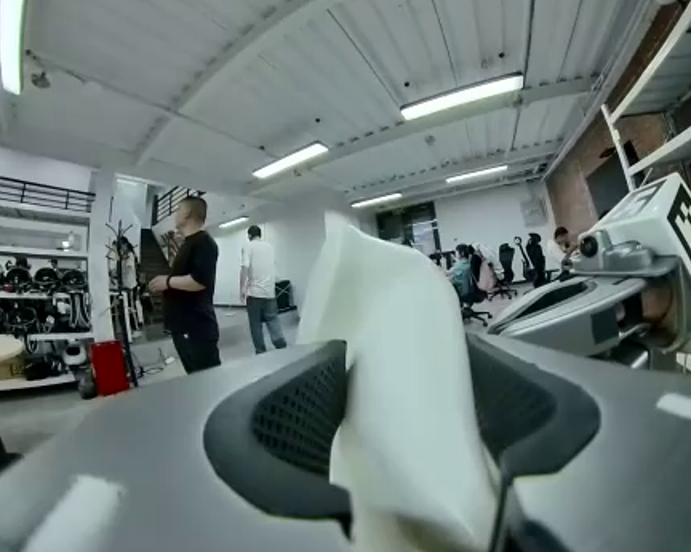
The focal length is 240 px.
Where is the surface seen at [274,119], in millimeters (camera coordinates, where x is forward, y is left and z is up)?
(2517, 930, 1785)

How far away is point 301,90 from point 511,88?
2.10 meters

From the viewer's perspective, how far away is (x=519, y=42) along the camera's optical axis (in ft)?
3.80

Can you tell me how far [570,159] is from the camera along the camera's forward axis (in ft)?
9.05

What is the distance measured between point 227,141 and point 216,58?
1428mm

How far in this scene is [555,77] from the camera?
148.1 centimetres

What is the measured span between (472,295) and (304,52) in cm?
349.2

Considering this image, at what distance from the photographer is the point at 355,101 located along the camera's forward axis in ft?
7.49

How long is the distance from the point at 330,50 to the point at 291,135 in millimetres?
1473

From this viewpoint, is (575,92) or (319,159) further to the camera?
(319,159)

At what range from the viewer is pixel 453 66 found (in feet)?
5.36

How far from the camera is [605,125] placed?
1536 millimetres

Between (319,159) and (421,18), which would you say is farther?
(319,159)

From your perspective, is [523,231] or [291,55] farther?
[523,231]

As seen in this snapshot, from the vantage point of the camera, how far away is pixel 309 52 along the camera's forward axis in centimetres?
156.4

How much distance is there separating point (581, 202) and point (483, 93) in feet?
10.36

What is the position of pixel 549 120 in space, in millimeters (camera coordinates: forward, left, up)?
(2354, -3090, 2343)

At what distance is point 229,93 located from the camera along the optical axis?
6.539 ft

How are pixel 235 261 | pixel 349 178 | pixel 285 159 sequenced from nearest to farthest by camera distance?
pixel 285 159
pixel 349 178
pixel 235 261

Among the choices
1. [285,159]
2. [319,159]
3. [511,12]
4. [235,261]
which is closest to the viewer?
[511,12]

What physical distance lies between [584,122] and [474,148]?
6.330 feet

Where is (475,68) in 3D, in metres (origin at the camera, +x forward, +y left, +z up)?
(1.609, -1.219, 2.080)

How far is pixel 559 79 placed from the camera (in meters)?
1.49
